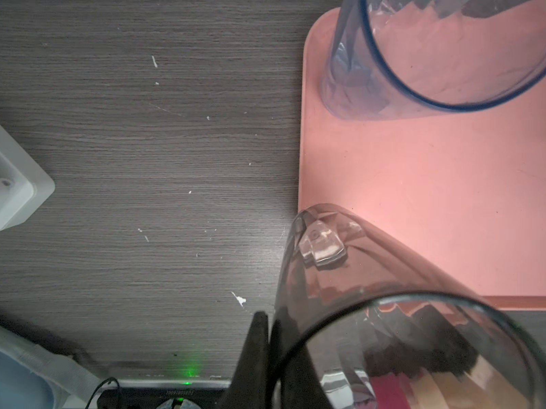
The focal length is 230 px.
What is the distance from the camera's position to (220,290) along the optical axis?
264mm

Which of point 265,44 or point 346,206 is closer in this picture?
point 265,44

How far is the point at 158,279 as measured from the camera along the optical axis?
26.1 centimetres

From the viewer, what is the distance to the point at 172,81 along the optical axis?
0.705 feet

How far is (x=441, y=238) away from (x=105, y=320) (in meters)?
0.39

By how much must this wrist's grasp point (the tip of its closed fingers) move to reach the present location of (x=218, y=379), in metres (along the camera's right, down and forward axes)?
(-0.067, 0.154, 0.194)

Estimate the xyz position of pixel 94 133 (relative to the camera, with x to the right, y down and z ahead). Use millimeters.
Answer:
(-179, -67, 226)

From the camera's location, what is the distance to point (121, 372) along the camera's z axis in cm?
28.7

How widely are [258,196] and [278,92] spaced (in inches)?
3.84

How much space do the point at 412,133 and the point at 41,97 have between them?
363 millimetres

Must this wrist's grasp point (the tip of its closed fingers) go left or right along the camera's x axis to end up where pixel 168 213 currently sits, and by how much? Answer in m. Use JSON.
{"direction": "left", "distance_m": 0.110}

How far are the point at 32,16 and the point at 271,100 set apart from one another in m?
0.23

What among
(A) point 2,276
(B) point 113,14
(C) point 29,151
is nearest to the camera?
(B) point 113,14

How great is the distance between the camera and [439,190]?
0.24 meters

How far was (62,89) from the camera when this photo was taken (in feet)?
0.71

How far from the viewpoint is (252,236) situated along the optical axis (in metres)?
0.25

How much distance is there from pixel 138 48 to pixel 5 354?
32.4cm

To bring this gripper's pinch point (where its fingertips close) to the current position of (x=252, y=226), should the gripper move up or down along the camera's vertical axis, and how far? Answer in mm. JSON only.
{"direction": "up", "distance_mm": 26}

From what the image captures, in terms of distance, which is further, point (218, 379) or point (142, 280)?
point (218, 379)

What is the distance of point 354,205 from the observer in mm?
240

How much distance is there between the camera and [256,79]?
0.21m

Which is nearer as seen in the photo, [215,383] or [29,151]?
[29,151]

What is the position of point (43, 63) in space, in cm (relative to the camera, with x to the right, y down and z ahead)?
(-21.7, -12.4, 21.1)

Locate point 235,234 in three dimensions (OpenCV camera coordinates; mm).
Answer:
(-40, 29, 249)

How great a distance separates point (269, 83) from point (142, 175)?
0.15 meters

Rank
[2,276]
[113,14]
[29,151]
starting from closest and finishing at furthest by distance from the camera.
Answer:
[113,14]
[29,151]
[2,276]

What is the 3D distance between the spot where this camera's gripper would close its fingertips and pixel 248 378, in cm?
3.4
